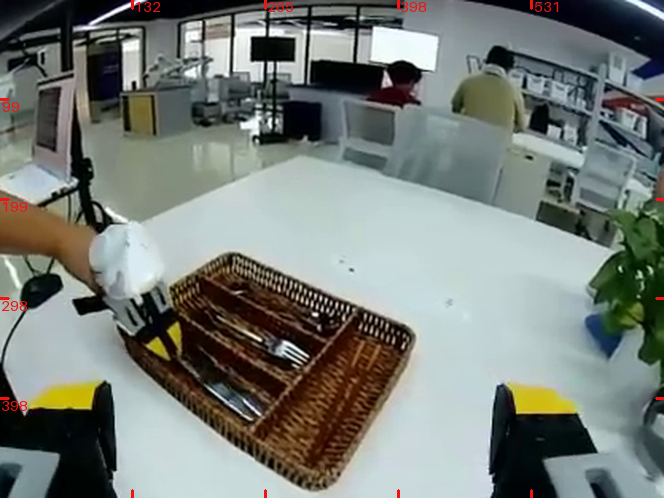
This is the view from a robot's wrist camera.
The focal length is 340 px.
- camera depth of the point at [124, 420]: 1.0 feet
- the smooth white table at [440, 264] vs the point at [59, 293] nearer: the point at [59, 293]
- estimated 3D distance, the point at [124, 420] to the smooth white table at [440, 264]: 2.1 feet
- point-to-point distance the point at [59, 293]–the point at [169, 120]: 16.3 feet
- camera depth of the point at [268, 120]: 16.9 feet
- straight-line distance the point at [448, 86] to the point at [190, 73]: 14.9 feet
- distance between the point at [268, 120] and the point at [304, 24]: 6.8 feet
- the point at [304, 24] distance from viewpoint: 16.9 feet
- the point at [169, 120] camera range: 14.8 feet
